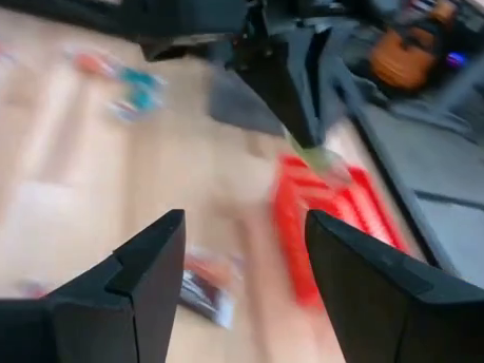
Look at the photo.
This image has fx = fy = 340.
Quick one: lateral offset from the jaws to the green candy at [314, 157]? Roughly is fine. right by 5 cm
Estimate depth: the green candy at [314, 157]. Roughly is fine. 23 cm
